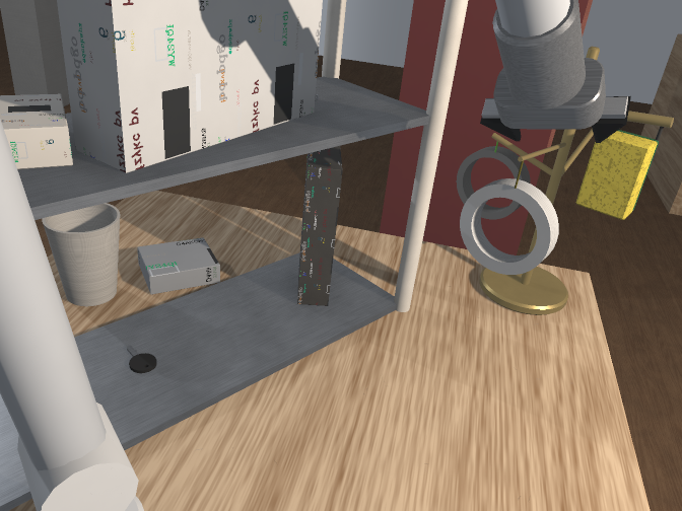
From this vantage point, how far off is the box at (178, 265)?
A: 29.8 in
B: 14.2 in
C: 62.7 in
A: 29.8 in
Estimate, in the real 3D scene, the distance from the box at (178, 265) to the spot at (330, 67).
A: 12.0 in
B: 5.6 in
A: 12.0 in
i need the depth for the spot at (629, 258)
A: 175.1 in
B: 93.3 in
C: 328.5 in
B: 93.3 in
What's the distance to the spot at (342, 107) from the camera position?
A: 37.8 in
B: 25.0 in
B: 25.0 in
The sponge at (617, 173) is how far from the spot at (342, 107)?
A: 12.1 in
B: 17.4 in
A: 12.1 in
Give the depth of the sponge at (617, 173) relative to the camera.
A: 81.5 in
B: 26.4 in
C: 55.9 in
D: 38.4 in
B: 26.4 in
